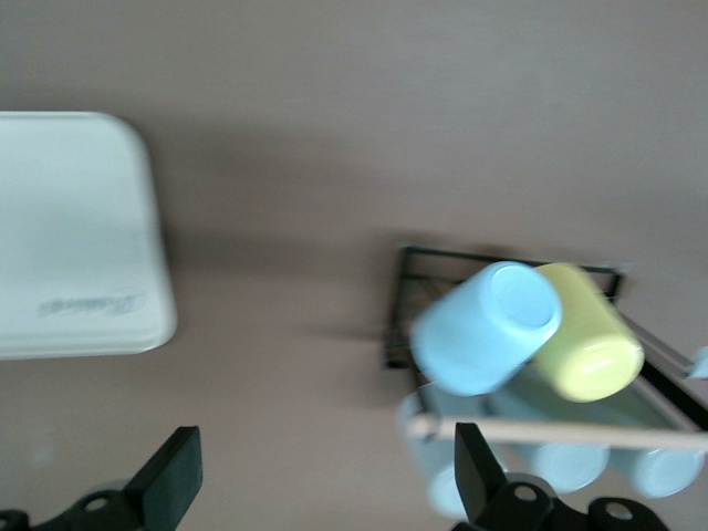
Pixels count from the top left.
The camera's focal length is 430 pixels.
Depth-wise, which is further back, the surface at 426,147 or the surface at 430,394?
The surface at 426,147.
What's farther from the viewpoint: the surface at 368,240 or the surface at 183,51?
The surface at 368,240.
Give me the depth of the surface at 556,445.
0.290 metres.
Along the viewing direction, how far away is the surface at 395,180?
0.387 metres.
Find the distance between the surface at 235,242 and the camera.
0.397 metres.
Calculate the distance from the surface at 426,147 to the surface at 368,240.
0.099 metres.
